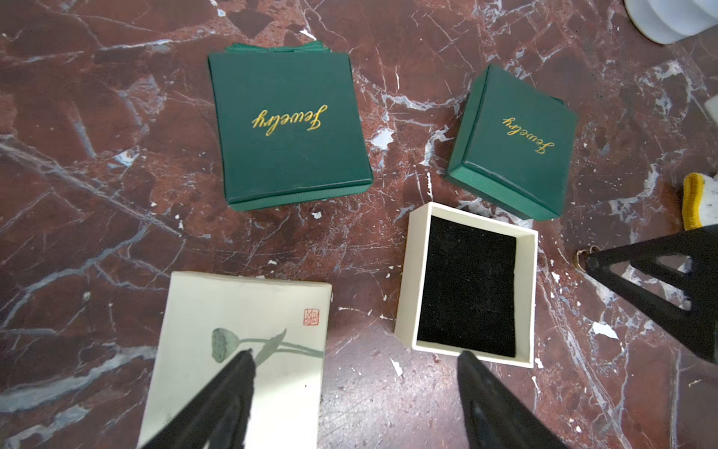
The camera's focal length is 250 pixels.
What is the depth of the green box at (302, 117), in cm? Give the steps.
True size ≈ 8.1 cm
Edge pixels: (219, 130), (357, 110)
Size in pixels = √((357 − 219)² + (130 − 110)²) = 139 px
Depth = focal length × true size ÷ size in pixels = 250 × 8.1 ÷ 139 = 14.6 cm
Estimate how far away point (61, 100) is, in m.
0.16
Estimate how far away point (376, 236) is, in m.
0.19
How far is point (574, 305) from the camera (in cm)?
21.5
